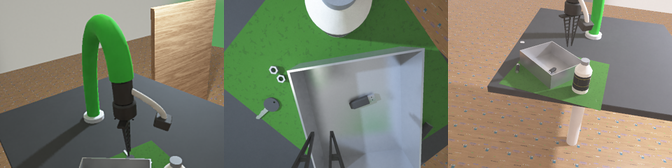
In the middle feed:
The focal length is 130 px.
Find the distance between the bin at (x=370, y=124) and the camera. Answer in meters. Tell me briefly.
The depth of the bin at (x=370, y=124) is 0.254 m.

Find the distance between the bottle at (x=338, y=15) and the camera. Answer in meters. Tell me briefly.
The depth of the bottle at (x=338, y=15) is 0.105 m.

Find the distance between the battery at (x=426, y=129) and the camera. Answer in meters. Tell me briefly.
The depth of the battery at (x=426, y=129) is 0.245 m.

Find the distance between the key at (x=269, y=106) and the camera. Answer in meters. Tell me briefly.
The depth of the key at (x=269, y=106) is 0.243 m.

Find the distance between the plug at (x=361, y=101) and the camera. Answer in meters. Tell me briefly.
The depth of the plug at (x=361, y=101) is 0.229 m.

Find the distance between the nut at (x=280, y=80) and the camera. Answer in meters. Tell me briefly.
The depth of the nut at (x=280, y=80) is 0.227 m.

